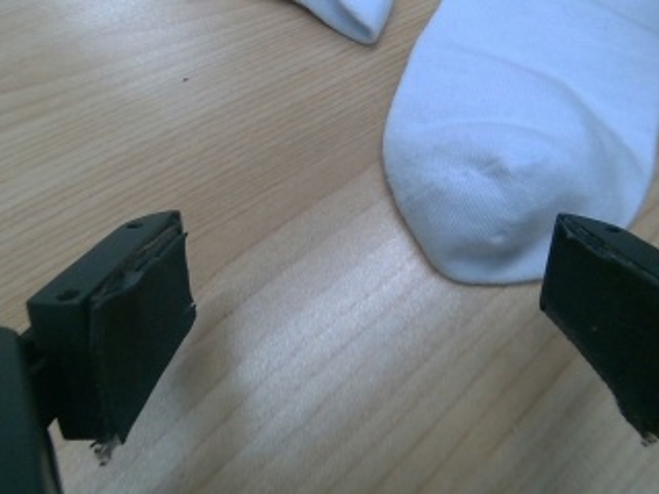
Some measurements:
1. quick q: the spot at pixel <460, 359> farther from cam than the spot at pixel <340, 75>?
No.
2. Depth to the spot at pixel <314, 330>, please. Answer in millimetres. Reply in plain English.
That's 115 millimeters.
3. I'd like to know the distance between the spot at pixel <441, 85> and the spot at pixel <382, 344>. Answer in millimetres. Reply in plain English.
Around 86 millimeters.
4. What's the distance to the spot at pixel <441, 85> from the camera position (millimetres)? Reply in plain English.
It's about 143 millimeters away.
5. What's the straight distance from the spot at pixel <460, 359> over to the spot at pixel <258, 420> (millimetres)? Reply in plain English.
That's roughly 52 millimeters.
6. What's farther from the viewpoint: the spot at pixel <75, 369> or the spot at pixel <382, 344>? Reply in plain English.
The spot at pixel <382, 344> sits farther back.
